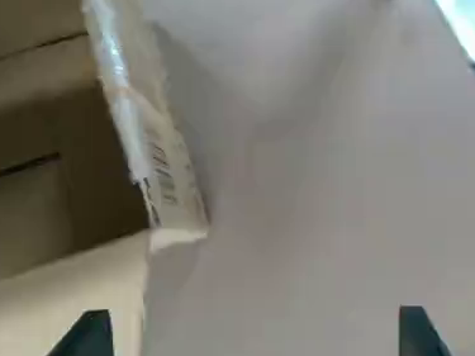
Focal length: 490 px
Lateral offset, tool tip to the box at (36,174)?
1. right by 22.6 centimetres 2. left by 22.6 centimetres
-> 2.
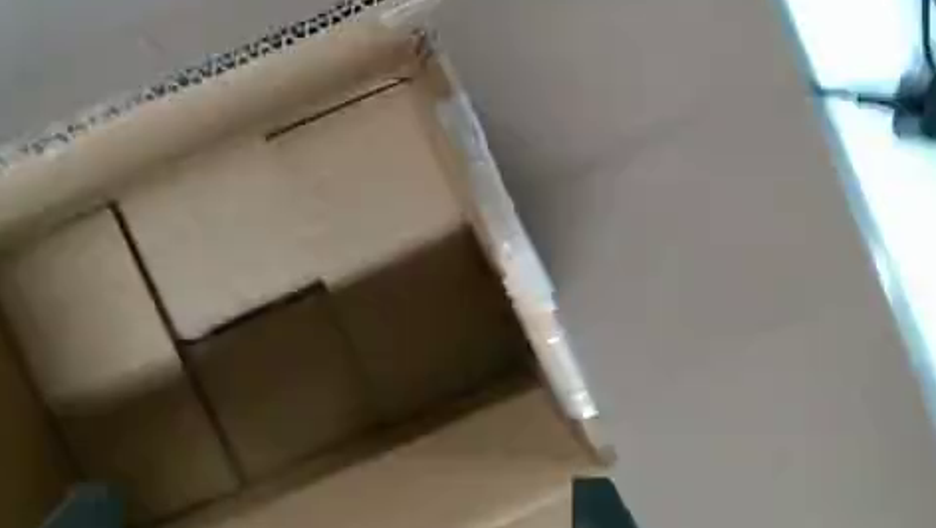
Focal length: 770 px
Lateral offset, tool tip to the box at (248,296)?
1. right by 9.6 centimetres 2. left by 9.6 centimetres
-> 2.
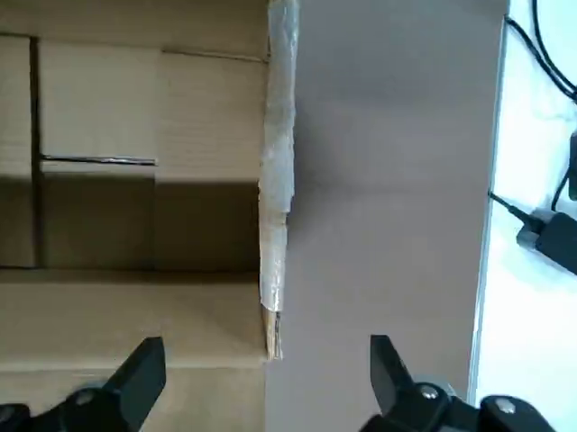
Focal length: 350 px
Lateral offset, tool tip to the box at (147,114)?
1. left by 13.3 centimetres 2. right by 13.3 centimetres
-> 1.
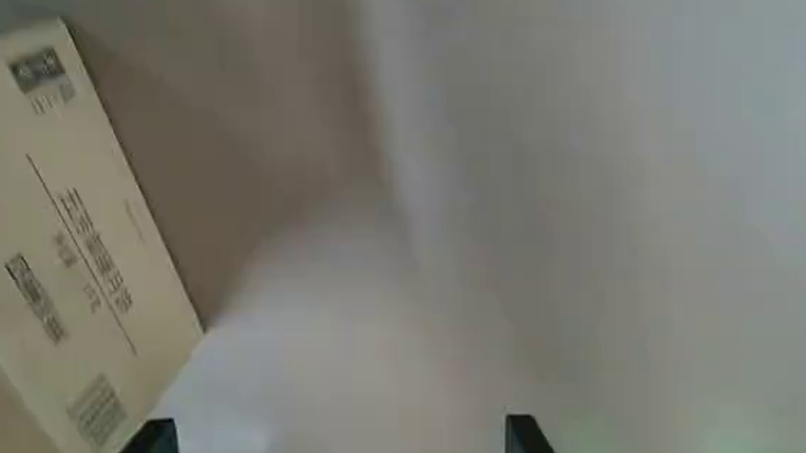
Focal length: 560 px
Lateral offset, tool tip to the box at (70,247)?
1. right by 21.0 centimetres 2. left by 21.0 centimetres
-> 2.
